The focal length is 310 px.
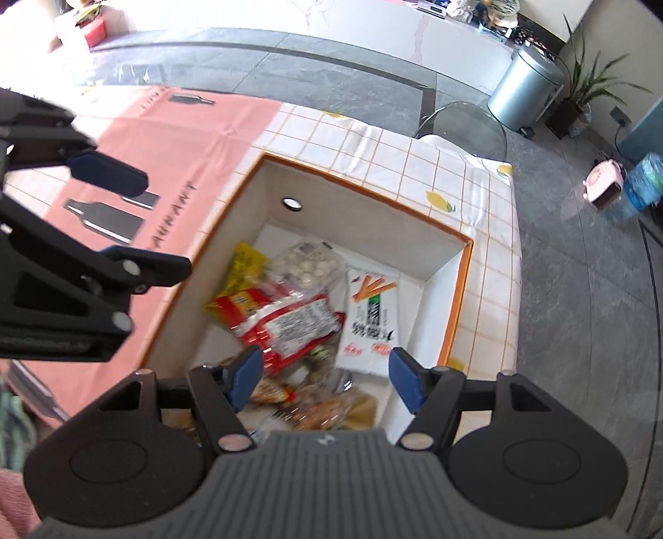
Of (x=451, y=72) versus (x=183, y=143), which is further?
(x=451, y=72)

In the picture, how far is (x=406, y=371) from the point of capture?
104mm

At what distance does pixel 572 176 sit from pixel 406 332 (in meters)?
1.506

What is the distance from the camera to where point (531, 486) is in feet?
0.122

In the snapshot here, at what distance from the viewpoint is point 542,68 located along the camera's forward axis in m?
0.827

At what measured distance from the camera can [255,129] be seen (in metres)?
0.407

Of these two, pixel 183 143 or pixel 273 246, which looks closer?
pixel 273 246

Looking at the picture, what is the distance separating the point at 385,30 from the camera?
3.624 feet

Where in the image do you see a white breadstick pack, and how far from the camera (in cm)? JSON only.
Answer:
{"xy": [368, 314], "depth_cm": 29.8}

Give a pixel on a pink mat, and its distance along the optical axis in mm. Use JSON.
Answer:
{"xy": [174, 140], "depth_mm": 387}

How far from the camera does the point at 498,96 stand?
44.01 inches

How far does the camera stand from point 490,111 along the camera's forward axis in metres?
1.187

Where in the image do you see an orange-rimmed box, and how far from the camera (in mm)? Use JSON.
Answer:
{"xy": [363, 193], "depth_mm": 258}

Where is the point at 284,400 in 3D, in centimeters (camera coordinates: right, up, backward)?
(-3.8, -10.5, -25.4)

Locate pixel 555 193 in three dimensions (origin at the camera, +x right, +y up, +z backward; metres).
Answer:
(0.987, 0.370, -1.048)

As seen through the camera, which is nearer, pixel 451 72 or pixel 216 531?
pixel 216 531

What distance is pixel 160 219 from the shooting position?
341 millimetres

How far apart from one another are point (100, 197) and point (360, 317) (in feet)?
1.269

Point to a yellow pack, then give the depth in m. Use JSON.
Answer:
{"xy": [243, 270], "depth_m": 0.290}

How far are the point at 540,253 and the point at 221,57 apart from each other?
155.6cm

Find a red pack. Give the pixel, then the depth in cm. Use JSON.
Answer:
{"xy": [289, 327], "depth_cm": 25.8}

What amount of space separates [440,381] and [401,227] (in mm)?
212
